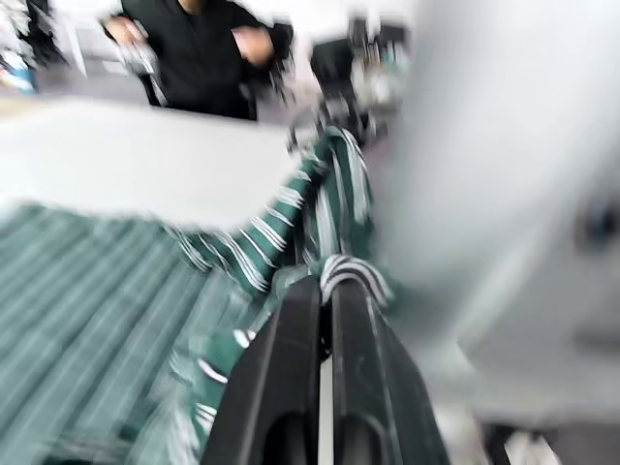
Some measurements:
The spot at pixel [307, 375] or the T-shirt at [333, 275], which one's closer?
the spot at pixel [307, 375]
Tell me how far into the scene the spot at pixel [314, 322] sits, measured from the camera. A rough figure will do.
3 in
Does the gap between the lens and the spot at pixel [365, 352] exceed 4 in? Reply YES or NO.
NO
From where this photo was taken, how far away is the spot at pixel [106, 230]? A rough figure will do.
13 in
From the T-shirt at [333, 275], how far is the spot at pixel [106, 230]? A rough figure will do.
14 in
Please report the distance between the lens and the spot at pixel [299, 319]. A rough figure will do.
3 in
